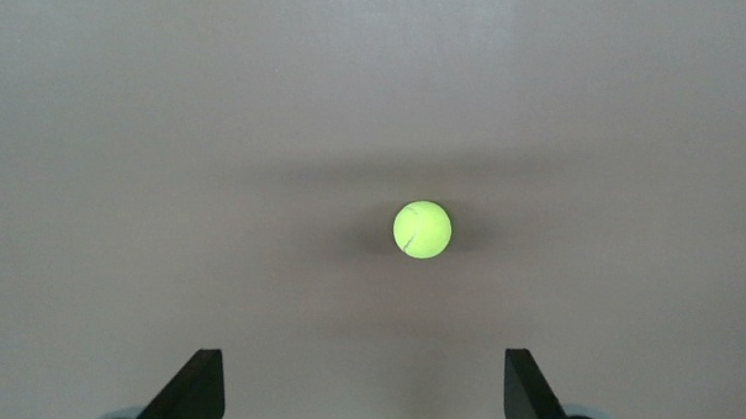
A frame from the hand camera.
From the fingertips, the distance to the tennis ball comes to 347 mm.
